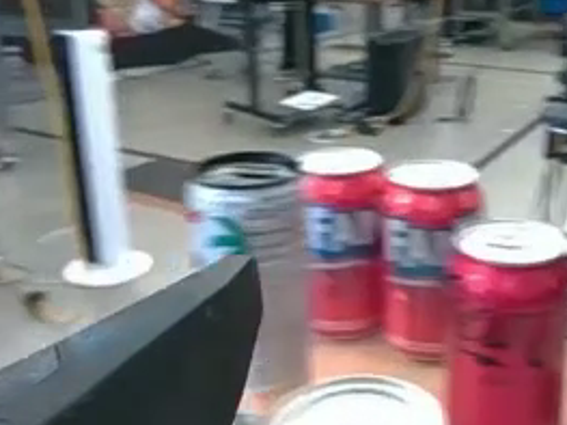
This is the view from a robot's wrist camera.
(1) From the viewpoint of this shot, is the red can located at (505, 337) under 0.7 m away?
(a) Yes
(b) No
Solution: (a) Yes
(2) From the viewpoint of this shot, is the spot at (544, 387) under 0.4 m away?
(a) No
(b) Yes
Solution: (b) Yes
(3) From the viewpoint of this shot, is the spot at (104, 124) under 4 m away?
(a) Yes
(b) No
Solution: (a) Yes
